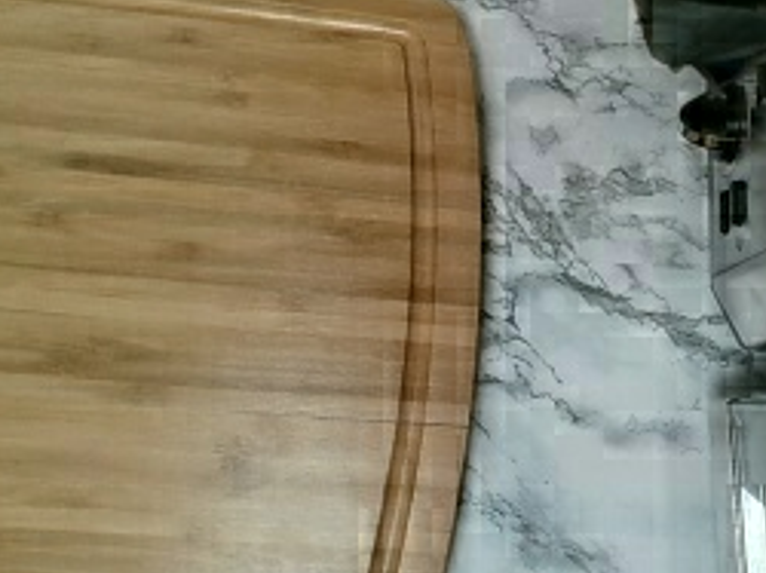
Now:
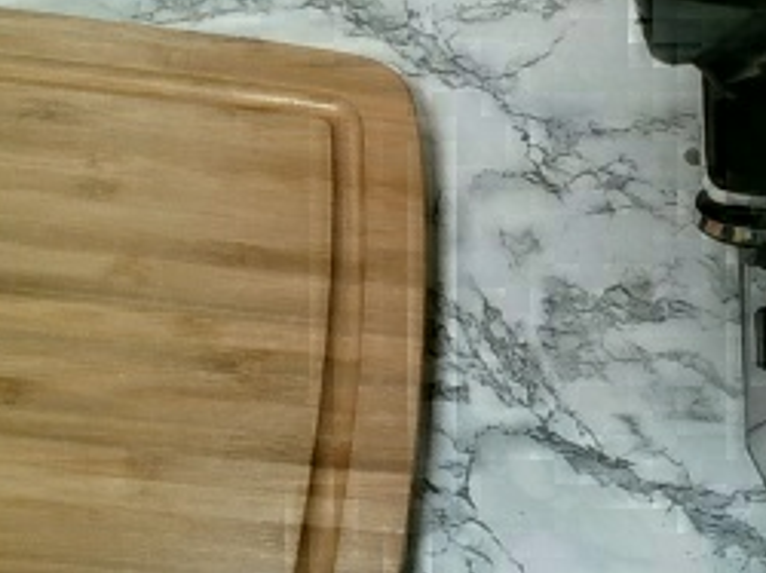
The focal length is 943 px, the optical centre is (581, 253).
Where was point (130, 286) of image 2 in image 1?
[265, 174]
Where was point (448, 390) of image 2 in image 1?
[496, 247]
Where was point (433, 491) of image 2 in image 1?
[489, 318]
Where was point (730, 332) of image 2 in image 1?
[701, 203]
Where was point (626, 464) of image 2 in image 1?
[625, 299]
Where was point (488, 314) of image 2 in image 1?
[522, 190]
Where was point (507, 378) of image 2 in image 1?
[538, 238]
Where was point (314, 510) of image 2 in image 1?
[413, 331]
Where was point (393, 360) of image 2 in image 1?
[460, 227]
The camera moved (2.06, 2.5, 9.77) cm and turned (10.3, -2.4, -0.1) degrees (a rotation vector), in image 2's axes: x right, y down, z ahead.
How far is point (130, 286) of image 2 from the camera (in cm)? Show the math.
In image 1: (265, 174)
Lens distortion: small
Without the rotation = (265, 174) rotated by (-10.3, 2.4, 0.1) degrees = (308, 343)
Parallax in x = 308 - 130 = 178 px
Pixels from centre = 308 - 581 = -273 px
Depth = (focal length * move right - pixels from centre * move ahead) / parallax = (943 * 2.06 - (-273) * 9.77) / 178 = (1942.58 - (-2667.21)) / 178 = 4609.79 / 178 = 25.9 cm
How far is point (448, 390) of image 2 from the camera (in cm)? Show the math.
In image 1: (496, 247)
Lens distortion: small
Without the rotation = (496, 247) rotated by (-10.3, 2.4, 0.1) degrees = (535, 418)
Parallax in x = 535 - 448 = 87 px
Pixels from centre = 535 - 581 = -46 px
Depth = (focal length * move right - pixels from centre * move ahead) / parallax = (943 * 2.06 - (-46) * 9.77) / 87 = (1942.58 - (-449.42)) / 87 = 2392 / 87 = 27.5 cm
